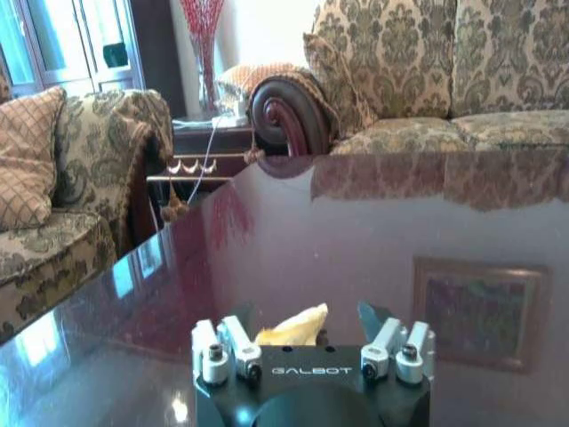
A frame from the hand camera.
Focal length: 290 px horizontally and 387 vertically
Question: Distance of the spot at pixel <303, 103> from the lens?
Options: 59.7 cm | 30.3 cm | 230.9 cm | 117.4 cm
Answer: 117.4 cm

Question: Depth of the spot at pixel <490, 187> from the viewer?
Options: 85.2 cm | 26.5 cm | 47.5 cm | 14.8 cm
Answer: 47.5 cm

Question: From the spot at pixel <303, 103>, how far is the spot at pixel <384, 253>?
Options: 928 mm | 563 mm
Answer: 928 mm

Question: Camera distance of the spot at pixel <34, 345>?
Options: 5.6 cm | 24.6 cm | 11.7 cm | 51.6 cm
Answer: 24.6 cm

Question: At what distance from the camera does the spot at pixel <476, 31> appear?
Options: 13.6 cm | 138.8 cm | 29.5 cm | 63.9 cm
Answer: 138.8 cm

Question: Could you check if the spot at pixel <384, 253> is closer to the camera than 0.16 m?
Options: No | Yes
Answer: No

